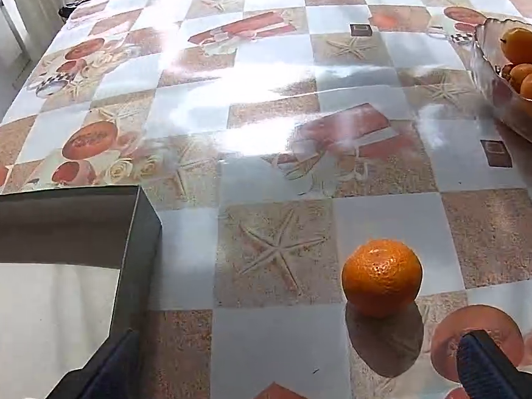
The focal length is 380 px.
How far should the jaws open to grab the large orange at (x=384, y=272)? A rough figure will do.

approx. 4 centimetres

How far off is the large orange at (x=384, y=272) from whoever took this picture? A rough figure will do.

approx. 16 centimetres

